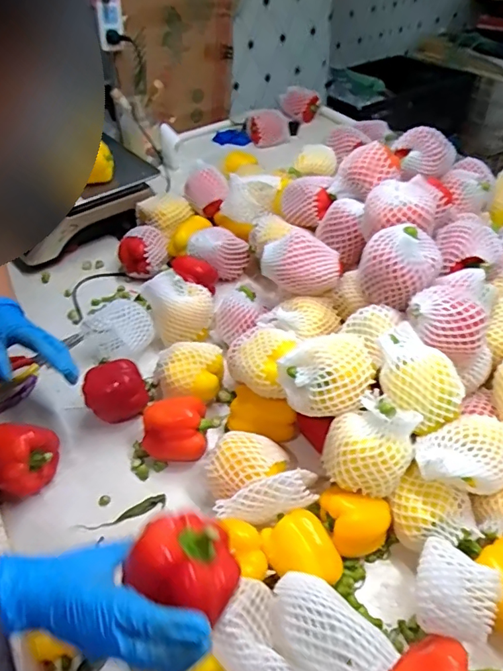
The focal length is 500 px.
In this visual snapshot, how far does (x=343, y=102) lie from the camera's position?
2048mm

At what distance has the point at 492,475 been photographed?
1.788ft

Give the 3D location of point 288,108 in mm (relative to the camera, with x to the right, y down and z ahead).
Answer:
(117, -710, 1573)

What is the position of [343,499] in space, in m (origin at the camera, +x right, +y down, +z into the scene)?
(0.108, 0.193, 0.588)

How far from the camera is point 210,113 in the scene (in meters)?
1.60

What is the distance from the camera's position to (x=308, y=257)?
2.518 ft

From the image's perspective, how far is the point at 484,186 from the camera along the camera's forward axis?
2.994ft

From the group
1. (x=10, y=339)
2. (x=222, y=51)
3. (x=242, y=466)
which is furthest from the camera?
(x=222, y=51)

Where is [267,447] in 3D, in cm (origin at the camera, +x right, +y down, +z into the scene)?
(2.0, 14.3, 64.2)

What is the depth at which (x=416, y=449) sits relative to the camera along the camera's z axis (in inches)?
23.18

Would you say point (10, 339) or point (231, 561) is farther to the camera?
point (10, 339)

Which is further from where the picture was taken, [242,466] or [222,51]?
[222,51]

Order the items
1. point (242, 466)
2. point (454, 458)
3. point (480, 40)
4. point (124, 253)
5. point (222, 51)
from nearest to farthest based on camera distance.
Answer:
point (454, 458)
point (242, 466)
point (124, 253)
point (222, 51)
point (480, 40)

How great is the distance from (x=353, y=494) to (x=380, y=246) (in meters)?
0.33

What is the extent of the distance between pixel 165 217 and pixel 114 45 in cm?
63.4

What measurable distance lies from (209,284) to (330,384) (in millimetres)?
435

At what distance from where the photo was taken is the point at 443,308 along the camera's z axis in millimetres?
622

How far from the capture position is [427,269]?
0.67 meters

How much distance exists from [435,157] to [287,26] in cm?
101.6

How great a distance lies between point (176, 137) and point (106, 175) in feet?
1.25

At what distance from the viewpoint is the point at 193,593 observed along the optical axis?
370 mm

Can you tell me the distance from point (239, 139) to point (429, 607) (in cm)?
135.7

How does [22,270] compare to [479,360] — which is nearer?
[479,360]
